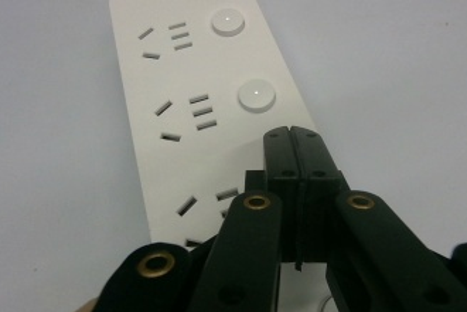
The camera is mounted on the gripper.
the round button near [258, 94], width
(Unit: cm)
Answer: 1.6 cm
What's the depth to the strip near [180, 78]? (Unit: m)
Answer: 0.133 m
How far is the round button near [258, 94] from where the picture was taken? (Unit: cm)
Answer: 12.6 cm
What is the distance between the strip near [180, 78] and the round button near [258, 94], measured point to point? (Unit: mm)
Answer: 35 mm
